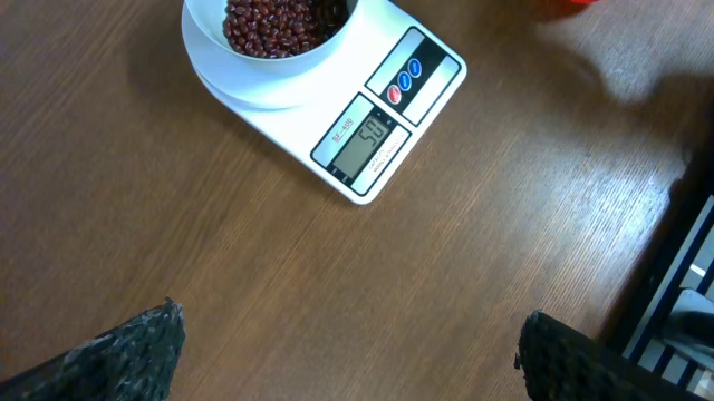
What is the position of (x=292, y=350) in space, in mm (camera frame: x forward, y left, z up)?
(291, 53, -120)

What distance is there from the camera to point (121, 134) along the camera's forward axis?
0.31m

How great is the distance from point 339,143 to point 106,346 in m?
0.24

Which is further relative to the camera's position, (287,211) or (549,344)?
(287,211)

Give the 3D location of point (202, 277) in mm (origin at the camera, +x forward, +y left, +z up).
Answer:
(297, 128, -63)

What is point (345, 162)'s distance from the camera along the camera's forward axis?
29.1 centimetres

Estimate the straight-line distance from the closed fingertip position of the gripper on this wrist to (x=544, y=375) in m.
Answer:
0.05

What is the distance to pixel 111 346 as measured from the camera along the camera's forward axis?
0.227 ft

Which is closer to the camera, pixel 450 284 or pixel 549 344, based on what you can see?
pixel 549 344

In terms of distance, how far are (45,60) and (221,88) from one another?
0.596 feet

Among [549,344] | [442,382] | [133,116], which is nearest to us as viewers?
[549,344]

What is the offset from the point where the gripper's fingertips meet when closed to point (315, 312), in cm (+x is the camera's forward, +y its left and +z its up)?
(20.0, 3.4, -5.7)

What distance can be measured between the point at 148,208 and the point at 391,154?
20.8cm

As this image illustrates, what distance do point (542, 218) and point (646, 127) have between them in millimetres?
129

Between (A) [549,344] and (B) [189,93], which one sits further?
(B) [189,93]

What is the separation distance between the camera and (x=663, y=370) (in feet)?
0.94

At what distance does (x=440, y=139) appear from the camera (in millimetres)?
314

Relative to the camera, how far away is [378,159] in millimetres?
294

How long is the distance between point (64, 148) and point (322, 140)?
0.739 ft

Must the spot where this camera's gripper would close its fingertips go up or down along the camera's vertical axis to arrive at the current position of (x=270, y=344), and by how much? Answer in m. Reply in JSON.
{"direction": "down", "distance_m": 0.082}

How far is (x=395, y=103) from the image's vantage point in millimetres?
298

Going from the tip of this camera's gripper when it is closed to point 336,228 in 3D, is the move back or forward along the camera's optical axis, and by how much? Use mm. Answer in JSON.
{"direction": "forward", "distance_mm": 208}

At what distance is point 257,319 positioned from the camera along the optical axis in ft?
0.96

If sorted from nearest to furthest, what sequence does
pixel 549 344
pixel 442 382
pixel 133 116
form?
pixel 549 344
pixel 442 382
pixel 133 116

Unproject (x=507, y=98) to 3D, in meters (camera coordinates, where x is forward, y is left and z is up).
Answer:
(0.319, -0.131, 0.091)

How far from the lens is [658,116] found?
32.0 centimetres

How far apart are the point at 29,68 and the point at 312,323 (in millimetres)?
333
